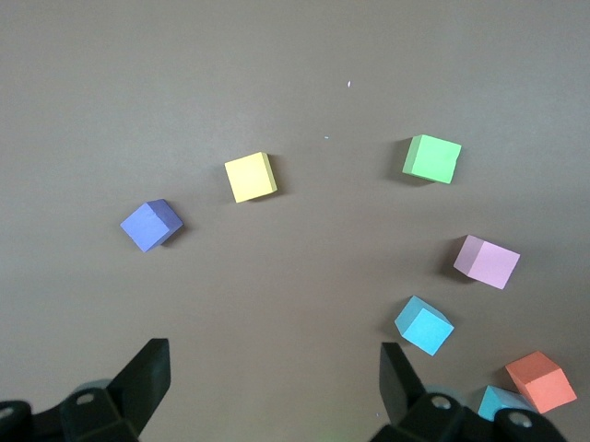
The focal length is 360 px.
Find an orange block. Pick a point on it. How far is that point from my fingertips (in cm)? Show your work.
Where the fingertips would meet: at (275, 359), depth ~ 16.4 cm
Orange block: at (539, 379), depth ~ 57.1 cm
Forward = object depth - fingertip depth = 57.1 - 16.4 = 40.7 cm
Right of the fingertips ~ 40.0 cm
Down from the fingertips ~ 18.8 cm
Distance = sqrt(forward**2 + right**2 + down**2) = sqrt(40.7**2 + 40.0**2 + 18.8**2) = 60.1 cm
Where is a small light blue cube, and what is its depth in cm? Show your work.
Location: (420, 322)
Edges: (412, 342), (435, 309)
Size in the image = sqrt((435 - 412)**2 + (342 - 309)**2) = 40 px
True size ~ 6.6 cm
Depth = focal length * true size / size in the image = 360 * 6.6 / 40 = 59.4 cm
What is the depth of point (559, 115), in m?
0.563
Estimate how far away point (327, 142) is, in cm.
58.9
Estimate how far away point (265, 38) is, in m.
0.570
